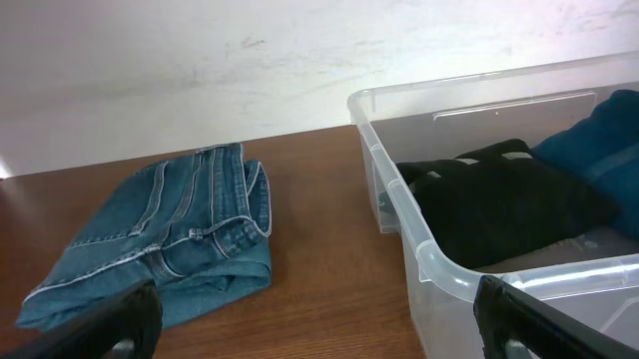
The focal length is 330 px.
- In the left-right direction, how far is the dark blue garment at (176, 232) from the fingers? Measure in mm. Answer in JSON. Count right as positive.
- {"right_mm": -136}
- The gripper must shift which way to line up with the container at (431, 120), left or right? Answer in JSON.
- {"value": "right"}
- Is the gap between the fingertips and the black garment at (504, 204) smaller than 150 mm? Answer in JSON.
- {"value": false}
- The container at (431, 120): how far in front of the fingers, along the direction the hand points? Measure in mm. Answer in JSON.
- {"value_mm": 292}
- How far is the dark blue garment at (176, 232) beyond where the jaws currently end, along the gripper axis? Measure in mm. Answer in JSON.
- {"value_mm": 181}
